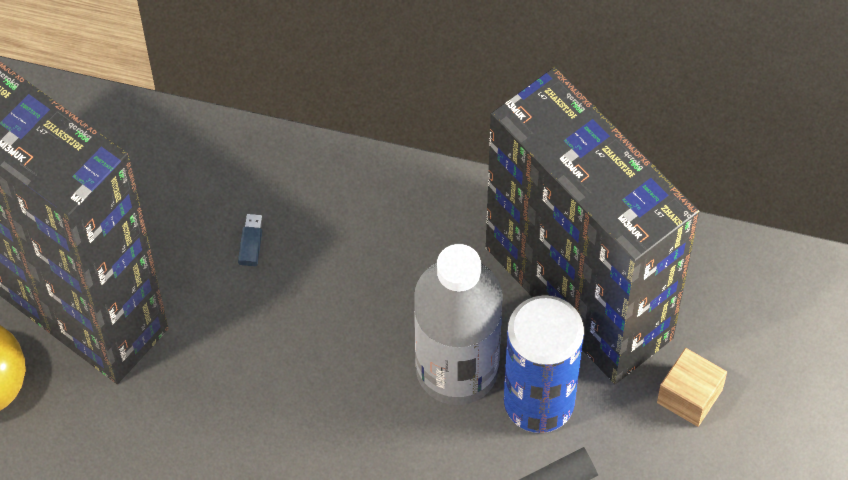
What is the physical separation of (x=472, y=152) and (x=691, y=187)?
227mm

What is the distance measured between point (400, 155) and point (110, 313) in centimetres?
29.8

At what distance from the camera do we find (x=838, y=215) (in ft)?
8.029

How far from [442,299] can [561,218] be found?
101 mm

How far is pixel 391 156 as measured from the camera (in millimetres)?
1947

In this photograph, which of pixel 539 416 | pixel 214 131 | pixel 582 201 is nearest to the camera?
pixel 582 201

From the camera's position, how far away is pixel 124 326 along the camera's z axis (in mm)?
1803

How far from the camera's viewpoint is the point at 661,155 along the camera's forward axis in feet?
7.976

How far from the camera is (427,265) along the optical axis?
1.903 m

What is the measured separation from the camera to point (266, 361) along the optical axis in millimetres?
1867

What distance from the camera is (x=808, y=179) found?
7.874 ft

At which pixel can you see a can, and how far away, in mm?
(542, 363), 1723 mm

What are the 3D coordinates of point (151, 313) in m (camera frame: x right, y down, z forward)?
(-0.202, 0.054, 1.832)

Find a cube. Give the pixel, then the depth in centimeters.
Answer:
[691, 387], 181.7 centimeters

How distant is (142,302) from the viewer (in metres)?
1.805

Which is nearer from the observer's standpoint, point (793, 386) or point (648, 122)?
point (793, 386)

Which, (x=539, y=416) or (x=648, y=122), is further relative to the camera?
(x=648, y=122)

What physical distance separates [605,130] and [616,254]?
89mm

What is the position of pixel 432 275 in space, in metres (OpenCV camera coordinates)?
(0.006, 0.025, 1.738)
